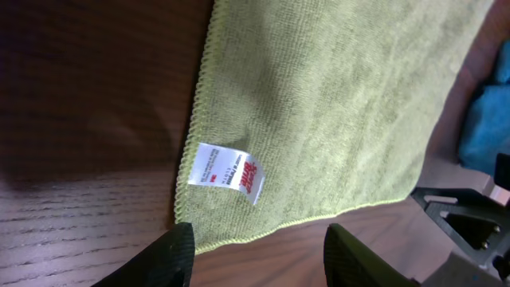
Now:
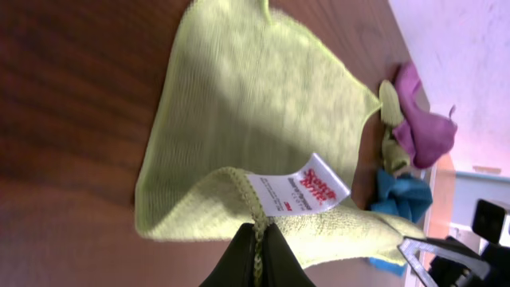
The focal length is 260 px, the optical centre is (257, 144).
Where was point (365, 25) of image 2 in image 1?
out of view
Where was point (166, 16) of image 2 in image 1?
out of view
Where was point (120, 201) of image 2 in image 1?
out of view
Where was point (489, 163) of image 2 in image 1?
out of view
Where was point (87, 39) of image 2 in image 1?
out of view
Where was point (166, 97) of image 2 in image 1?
out of view
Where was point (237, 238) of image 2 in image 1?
on the gripper
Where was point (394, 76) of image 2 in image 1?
out of view
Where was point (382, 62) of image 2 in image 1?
out of view
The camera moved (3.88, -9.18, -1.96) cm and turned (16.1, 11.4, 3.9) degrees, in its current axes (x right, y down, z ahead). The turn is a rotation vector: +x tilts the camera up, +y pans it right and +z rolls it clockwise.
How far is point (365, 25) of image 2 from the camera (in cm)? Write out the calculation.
In image 1: out of view, so can't triangulate
Depth by eye ≈ 35.9 cm
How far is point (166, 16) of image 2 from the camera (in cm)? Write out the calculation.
In image 1: out of view, so can't triangulate
Depth by eye ≈ 14.0 cm
